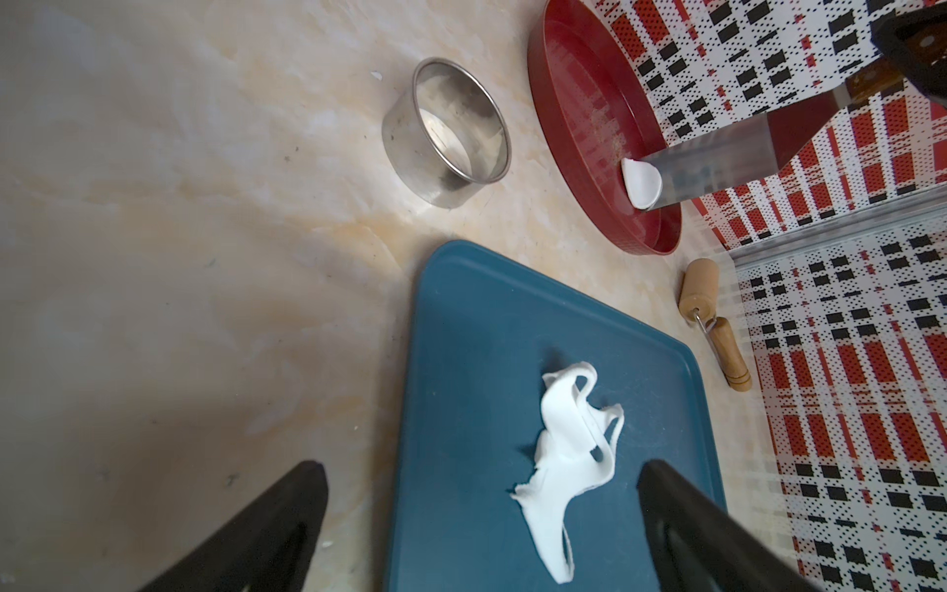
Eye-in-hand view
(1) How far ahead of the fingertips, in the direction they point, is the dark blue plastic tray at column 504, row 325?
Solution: approx. 4.4 in
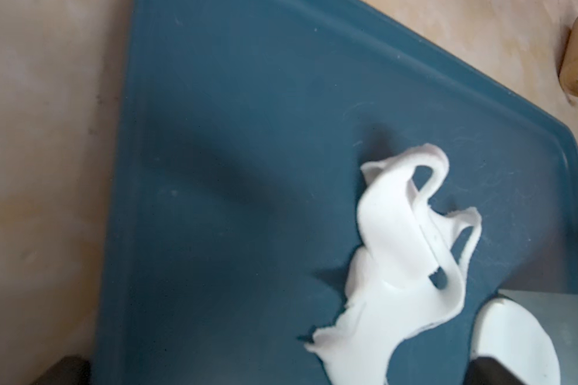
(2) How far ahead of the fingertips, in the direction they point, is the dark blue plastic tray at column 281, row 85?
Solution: approx. 3.0 in
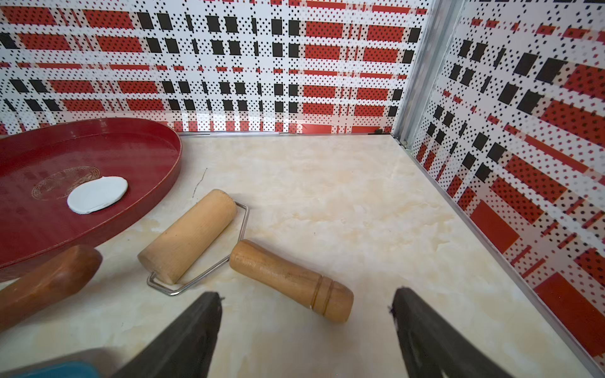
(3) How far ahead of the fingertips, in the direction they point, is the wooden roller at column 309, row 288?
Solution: approx. 2.5 in
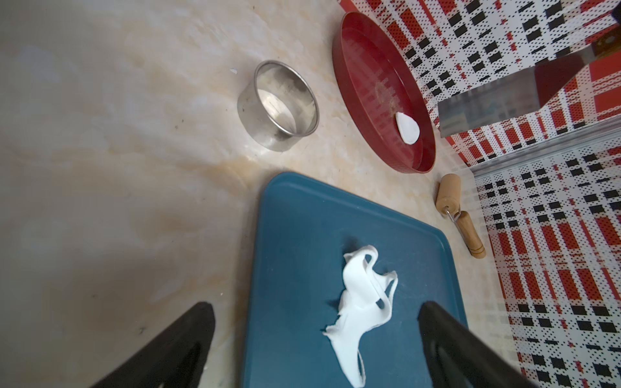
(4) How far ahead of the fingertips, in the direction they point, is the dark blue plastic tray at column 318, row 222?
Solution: approx. 4.5 in
